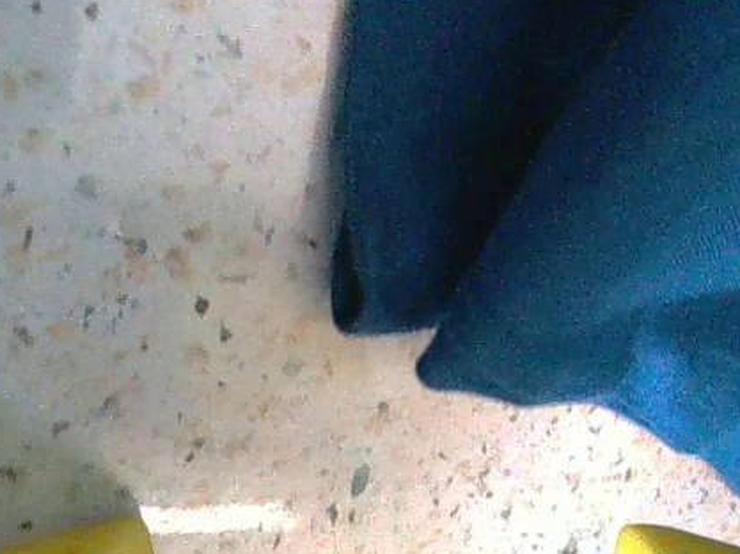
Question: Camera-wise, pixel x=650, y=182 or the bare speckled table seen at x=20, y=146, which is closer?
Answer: bare speckled table seen at x=20, y=146

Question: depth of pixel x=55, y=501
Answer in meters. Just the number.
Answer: 0.084

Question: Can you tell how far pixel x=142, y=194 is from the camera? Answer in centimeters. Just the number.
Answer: 7.9

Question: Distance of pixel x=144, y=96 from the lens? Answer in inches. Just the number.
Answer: 3.0

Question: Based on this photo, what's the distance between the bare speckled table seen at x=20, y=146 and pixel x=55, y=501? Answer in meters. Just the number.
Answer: 0.043

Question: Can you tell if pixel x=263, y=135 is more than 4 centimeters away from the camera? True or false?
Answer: true

